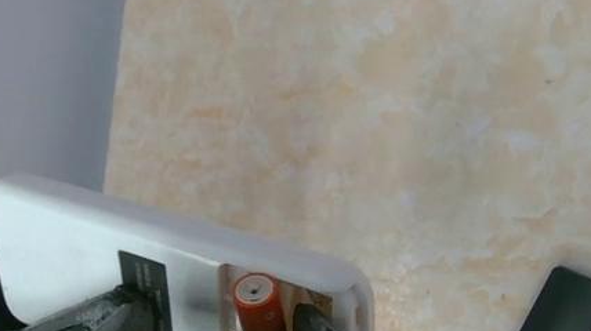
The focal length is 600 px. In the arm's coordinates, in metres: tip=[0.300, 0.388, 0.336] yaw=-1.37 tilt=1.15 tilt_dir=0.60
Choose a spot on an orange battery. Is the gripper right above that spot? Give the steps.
Orange battery: at (257, 288)
Going straight down, the gripper lands at: (219, 313)
Offset right in the picture ~ 0.017 m
Offset up in the picture ~ 0.006 m
Picture right, in the arm's axes = (cos(yaw), sin(yaw)) = (cos(-1.37), sin(-1.37)) = (0.199, -0.980)
Picture up, in the arm's axes = (-sin(yaw), cos(yaw)) = (0.980, 0.199)
Move = offset right * picture right + offset up * picture up = 0.017 * (0.199, -0.980) + 0.006 * (0.980, 0.199) = (0.009, -0.015) m
Goal = tip + move = (0.300, 0.388) + (0.009, -0.015) = (0.309, 0.373) m
Length of the move = sqrt(0.009**2 + (-0.015)**2) = 0.017 m
Lined up (within 0.02 m)? 0.017 < 0.02, so yes
